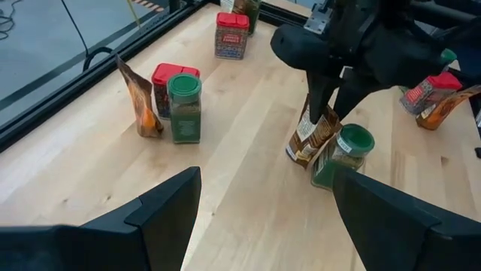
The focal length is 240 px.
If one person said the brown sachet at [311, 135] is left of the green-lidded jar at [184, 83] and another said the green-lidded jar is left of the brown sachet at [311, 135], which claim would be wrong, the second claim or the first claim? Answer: The first claim.
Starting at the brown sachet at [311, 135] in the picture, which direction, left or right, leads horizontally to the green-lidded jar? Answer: Left.
